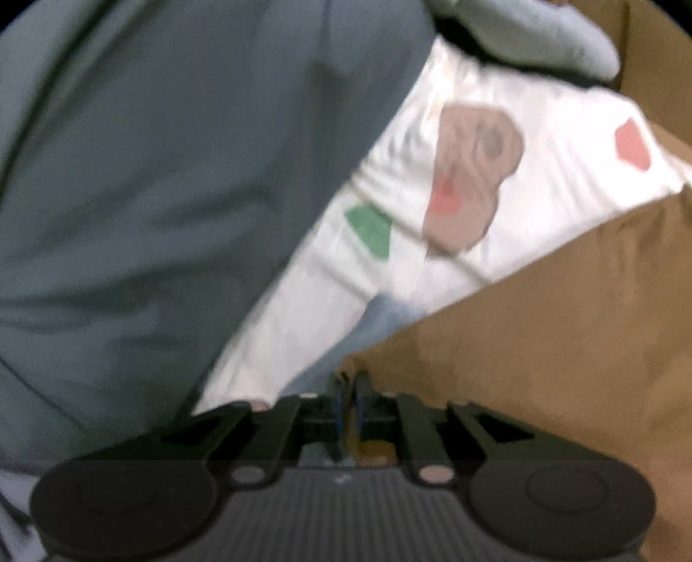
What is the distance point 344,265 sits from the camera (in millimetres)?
237

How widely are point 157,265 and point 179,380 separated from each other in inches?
3.54

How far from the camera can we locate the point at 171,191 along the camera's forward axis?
5.95 inches

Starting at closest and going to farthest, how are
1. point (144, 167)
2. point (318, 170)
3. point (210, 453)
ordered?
point (210, 453) < point (144, 167) < point (318, 170)

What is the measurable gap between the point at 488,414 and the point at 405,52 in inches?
10.45

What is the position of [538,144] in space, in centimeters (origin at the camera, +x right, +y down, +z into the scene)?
(15.2, -12.9, 20.1)

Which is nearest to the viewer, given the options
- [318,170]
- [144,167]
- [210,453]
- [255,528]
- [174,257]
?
[255,528]

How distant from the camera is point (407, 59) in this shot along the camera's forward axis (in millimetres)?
206

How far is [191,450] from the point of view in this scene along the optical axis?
0.211ft

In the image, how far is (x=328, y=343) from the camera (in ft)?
0.697

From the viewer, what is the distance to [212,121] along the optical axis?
14.8 centimetres

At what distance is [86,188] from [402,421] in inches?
7.16

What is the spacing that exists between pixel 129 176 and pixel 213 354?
0.461ft

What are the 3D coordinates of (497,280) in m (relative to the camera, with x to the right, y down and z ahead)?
(0.096, -0.016, 0.192)

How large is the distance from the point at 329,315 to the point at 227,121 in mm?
143

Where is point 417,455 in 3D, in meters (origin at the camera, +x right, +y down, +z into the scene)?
(0.016, 0.033, 0.066)

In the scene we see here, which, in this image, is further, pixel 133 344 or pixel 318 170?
pixel 318 170

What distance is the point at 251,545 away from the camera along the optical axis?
0.039 meters

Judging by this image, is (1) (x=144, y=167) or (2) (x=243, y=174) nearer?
(1) (x=144, y=167)

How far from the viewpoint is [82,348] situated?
0.148m

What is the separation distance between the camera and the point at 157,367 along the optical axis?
187mm

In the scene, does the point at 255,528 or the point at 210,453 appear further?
the point at 210,453
